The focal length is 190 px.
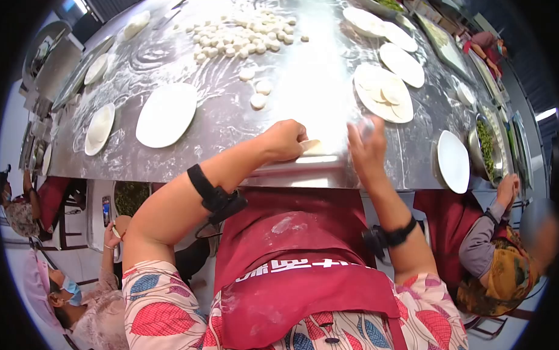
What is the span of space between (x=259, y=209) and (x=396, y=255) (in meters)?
0.315

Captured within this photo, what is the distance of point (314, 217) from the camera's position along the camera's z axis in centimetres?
44.2

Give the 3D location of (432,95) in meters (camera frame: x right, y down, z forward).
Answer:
(0.526, -0.280, 0.434)

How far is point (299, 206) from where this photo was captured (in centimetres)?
42.4

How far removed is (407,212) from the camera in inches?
11.21

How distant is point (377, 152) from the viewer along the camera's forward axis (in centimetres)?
27.6

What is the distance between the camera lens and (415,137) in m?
0.402

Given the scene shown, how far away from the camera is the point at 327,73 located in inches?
16.59

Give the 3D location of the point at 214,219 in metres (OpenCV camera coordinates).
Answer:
(-0.109, 0.073, 0.288)

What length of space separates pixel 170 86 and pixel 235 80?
0.186 m

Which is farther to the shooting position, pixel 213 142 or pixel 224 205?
pixel 213 142

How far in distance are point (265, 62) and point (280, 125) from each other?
26.1 cm

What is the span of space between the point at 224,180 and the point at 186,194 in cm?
5.5

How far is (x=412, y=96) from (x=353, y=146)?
37.0 centimetres

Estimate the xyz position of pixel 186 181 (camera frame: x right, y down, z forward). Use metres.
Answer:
(-0.120, 0.007, 0.218)

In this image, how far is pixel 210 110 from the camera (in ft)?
1.299

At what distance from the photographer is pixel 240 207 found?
0.299 m

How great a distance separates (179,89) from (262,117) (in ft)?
0.775

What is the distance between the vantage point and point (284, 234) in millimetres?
349
